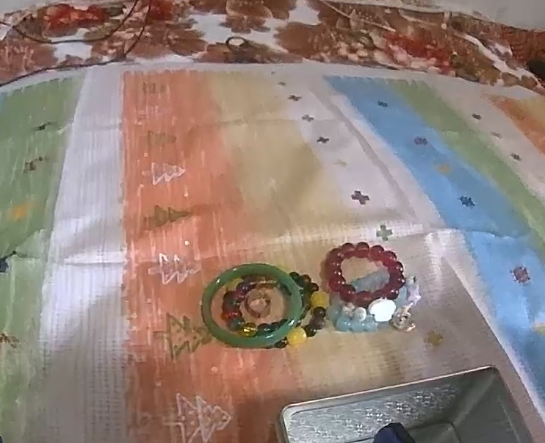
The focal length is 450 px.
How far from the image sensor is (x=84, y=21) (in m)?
0.787

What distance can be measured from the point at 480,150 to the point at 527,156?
0.105m

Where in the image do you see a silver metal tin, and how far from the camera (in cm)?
(467,408), 25.0 cm

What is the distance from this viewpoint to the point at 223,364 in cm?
29.0

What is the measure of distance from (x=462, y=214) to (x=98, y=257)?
14.52 inches

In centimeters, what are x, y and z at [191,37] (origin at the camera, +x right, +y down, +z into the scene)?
(-13.2, -34.0, 76.8)

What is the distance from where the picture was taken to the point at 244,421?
0.259 m

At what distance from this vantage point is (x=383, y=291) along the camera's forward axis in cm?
34.1

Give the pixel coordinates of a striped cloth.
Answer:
(4, 349)

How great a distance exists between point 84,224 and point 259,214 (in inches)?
6.22

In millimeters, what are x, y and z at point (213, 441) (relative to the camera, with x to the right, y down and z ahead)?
(-32, 129, 242)

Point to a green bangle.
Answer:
(258, 306)

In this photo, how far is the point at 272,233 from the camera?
39.4 centimetres

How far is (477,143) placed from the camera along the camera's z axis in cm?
61.6

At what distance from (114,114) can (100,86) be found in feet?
0.318

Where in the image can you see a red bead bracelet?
(366, 275)

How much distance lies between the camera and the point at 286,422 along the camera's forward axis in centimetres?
20.3

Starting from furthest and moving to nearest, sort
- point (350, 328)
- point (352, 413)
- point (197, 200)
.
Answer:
1. point (197, 200)
2. point (350, 328)
3. point (352, 413)

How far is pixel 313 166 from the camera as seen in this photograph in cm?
48.3

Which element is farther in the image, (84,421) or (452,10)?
(452,10)

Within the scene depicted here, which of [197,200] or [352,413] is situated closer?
[352,413]
